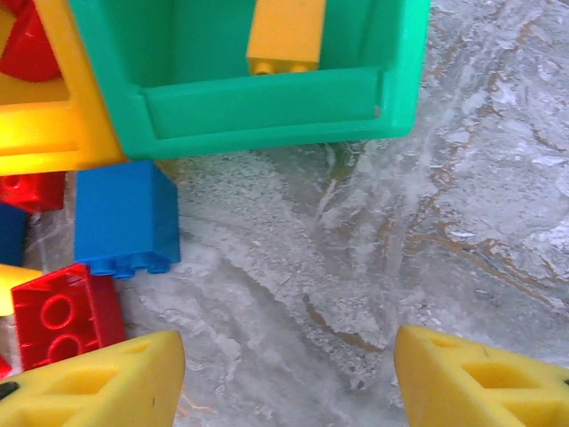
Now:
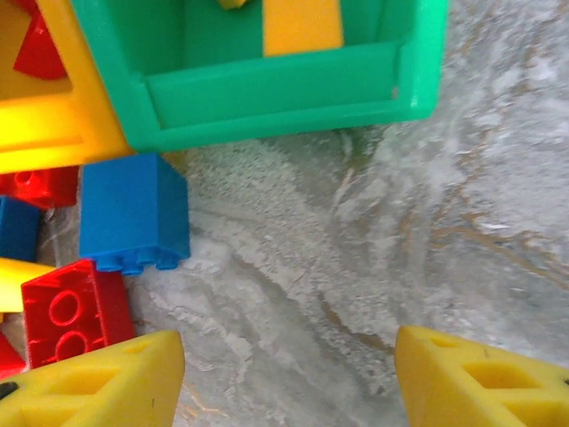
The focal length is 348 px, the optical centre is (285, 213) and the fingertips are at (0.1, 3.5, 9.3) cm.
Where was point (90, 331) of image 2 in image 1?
[84, 334]
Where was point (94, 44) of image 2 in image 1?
[95, 58]
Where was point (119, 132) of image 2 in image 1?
[115, 140]
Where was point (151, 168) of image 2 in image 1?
[146, 176]
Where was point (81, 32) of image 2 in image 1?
[83, 46]
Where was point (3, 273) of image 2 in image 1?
out of view
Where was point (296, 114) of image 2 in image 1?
[287, 129]
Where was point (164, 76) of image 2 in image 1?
[161, 89]
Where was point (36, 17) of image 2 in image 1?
[24, 20]
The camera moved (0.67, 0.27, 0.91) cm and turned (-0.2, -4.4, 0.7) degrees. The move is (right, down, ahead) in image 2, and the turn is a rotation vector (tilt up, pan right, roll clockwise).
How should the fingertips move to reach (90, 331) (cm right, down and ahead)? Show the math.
Match in image 1: (84, 334)
Lens distortion: small
Corrected for the turn = (84, 334) rotated by (0.2, 4.4, -0.7) degrees = (120, 330)
Shift in x = 120 - 90 = 30 px
Pixels from centre = 120 - 285 = -165 px
Depth = (focal length * move right - pixels from centre * move ahead) / shift = (348 * 0.67 - (-165) * 0.91) / 30 = (233.16 - (-150.15)) / 30 = 383.31 / 30 = 12.8 cm
Right of the camera = (x - centre x) * depth / focal length = (90 - 285) * 12.8 / 348 = -7.2 cm
Down from the camera = (y - centre y) * depth / focal length = (331 - 213) * 12.8 / 348 = 4.3 cm
Offset = (right, down, depth) - fingertips = (-7.2, 4.3, 12.8) - (0.1, 3.5, 9.3) = (-7.3, 0.8, 3.5) cm
Between the fingers? no
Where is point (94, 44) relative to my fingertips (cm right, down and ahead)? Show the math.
Match in image 1: (95, 58)
Lens distortion: small
Corrected for the turn = (95, 58) rotated by (0.2, 4.4, -0.7) degrees = (126, 65)
Shift in x = 126 - 94 = 32 px
Pixels from centre = 126 - 285 = -159 px
Depth = (focal length * move right - pixels from centre * move ahead) / shift = (348 * 0.67 - (-159) * 0.91) / 32 = (233.16 - (-144.69)) / 32 = 377.85 / 32 = 11.8 cm
Right of the camera = (x - centre x) * depth / focal length = (94 - 285) * 11.8 / 348 = -6.5 cm
Down from the camera = (y - centre y) * depth / focal length = (44 - 213) * 11.8 / 348 = -5.7 cm
Offset = (right, down, depth) - fingertips = (-6.5, -5.7, 11.8) - (0.1, 3.5, 9.3) = (-6.6, -9.2, 2.5) cm
Between the fingers? no
